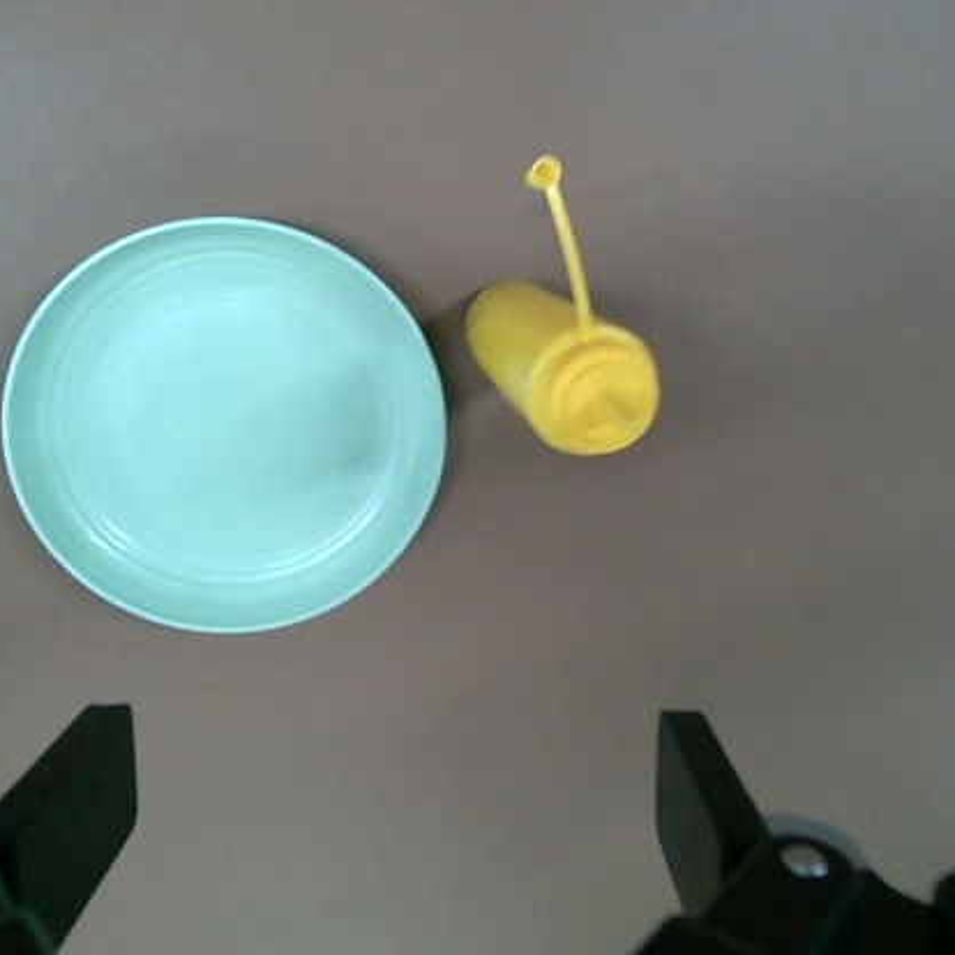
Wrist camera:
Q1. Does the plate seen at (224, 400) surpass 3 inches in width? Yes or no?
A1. yes

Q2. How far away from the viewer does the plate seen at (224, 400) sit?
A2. The plate seen at (224, 400) sits about 42.7 centimeters away.

